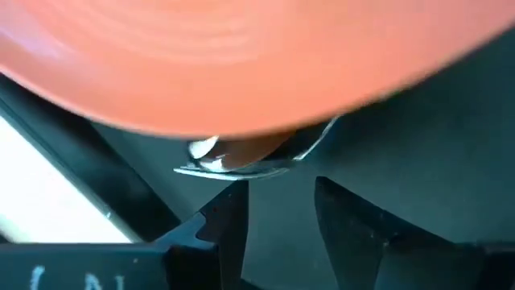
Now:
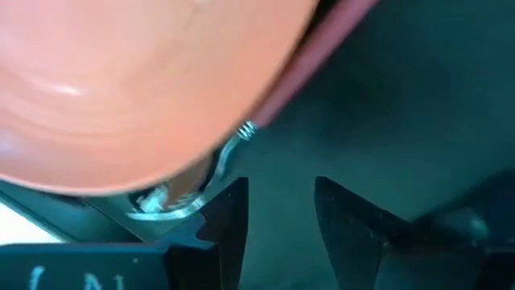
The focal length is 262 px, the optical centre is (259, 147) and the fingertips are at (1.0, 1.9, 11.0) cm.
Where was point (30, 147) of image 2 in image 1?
[84, 57]
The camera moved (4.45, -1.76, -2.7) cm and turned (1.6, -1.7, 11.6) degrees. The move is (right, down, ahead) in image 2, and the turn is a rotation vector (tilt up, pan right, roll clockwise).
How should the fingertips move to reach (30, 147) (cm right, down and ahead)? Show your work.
Same point in image 1: (84, 57)
Lens distortion: small
Without the rotation = (84, 57) rotated by (-1.6, 1.7, -11.6) degrees = (83, 102)
Shift in x = 83 - 30 = 53 px
Pixels from centre = 83 - 259 = -176 px
Depth = (focal length * move right - pixels from centre * move ahead) / shift = (262 * 4.45 - (-176) * (-2.7)) / 53 = (1165.9 - 475.2) / 53 = 690.7 / 53 = 13.0 cm
Right of the camera = (x - centre x) * depth / focal length = (30 - 259) * 13.0 / 262 = -11.4 cm
Down from the camera = (y - centre y) * depth / focal length = (147 - 147) * 13.0 / 262 = 0.0 cm
Offset = (right, down, depth) - fingertips = (-11.4, 0.0, 13.0) - (1.0, 1.9, 11.0) = (-12.4, -1.9, 2.0) cm
Would closing now pinch that exact spot? no
